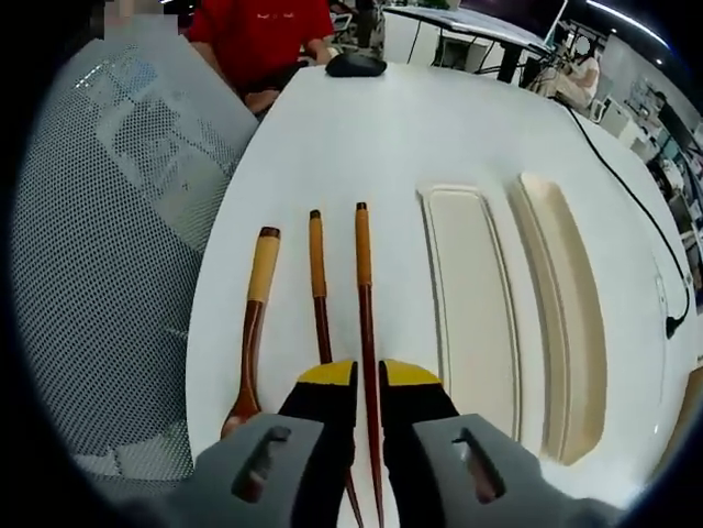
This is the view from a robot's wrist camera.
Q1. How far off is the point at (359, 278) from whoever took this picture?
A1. 141 millimeters

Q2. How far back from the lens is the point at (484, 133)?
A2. 214 millimeters

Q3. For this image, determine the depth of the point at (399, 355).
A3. 124 millimeters

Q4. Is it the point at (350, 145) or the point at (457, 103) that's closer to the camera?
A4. The point at (350, 145)

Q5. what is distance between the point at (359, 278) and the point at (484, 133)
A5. 225 millimeters

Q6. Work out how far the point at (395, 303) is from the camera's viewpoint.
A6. 138 millimeters

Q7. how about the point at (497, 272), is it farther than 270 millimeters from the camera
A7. No

